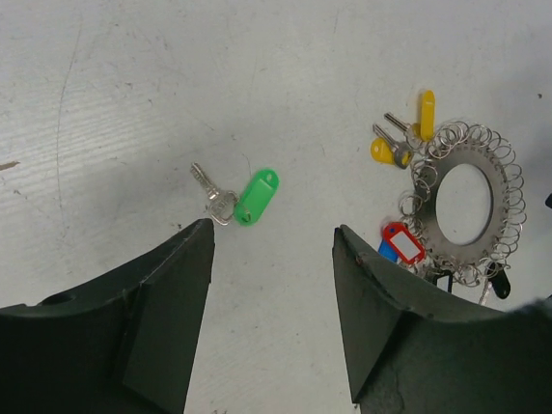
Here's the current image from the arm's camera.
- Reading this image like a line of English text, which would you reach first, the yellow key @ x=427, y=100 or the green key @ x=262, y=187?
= the green key
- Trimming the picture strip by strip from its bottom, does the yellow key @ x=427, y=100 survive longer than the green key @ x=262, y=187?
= yes
